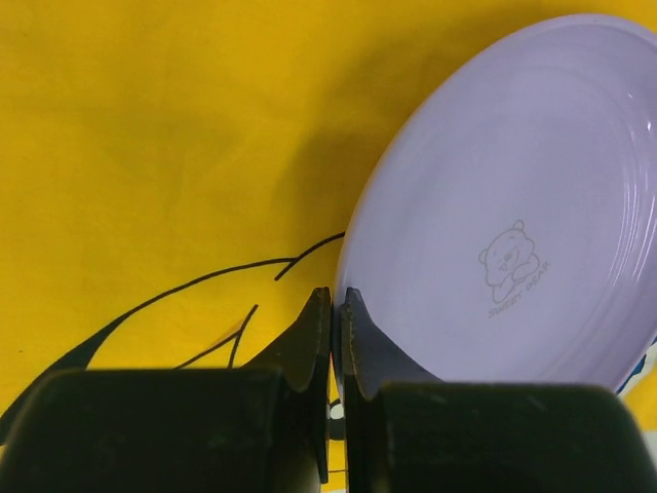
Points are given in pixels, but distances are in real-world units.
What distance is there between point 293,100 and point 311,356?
0.09m

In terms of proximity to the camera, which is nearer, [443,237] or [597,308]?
[443,237]

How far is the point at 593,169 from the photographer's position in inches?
7.16

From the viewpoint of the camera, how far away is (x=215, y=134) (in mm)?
130

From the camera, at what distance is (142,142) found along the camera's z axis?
0.12 m

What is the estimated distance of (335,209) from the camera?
0.15 m

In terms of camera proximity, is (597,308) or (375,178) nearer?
(375,178)

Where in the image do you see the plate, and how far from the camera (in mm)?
(513, 226), 179 mm

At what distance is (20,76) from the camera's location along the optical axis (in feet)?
0.36

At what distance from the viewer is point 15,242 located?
0.12 metres

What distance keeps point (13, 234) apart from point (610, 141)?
0.767 feet

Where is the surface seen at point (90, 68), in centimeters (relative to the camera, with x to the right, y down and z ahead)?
(-6.9, -5.1, 11.3)

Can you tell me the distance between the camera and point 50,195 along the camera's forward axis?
0.403 feet

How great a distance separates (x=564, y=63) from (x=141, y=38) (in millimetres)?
144

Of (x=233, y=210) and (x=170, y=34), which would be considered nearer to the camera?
(x=170, y=34)

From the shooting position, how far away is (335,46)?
131mm

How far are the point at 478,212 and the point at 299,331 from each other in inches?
4.04

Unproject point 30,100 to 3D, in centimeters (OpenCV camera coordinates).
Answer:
(-8.5, -4.1, 11.1)
